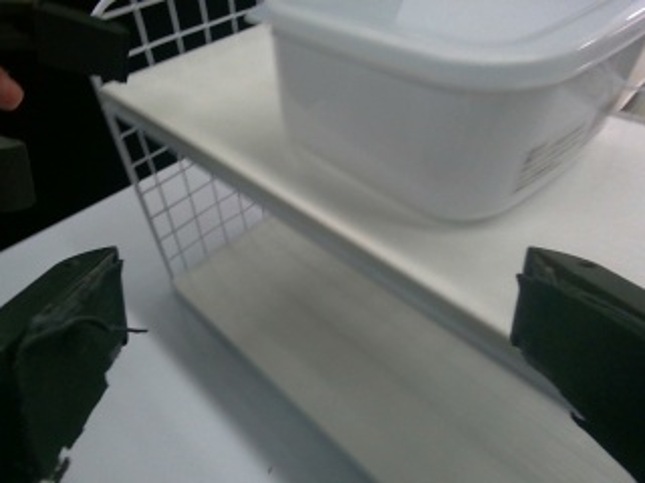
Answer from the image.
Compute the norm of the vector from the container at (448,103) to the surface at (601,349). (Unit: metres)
About 0.080 meters.
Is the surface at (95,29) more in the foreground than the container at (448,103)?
No.
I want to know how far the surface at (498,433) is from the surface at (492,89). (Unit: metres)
About 0.251 meters.
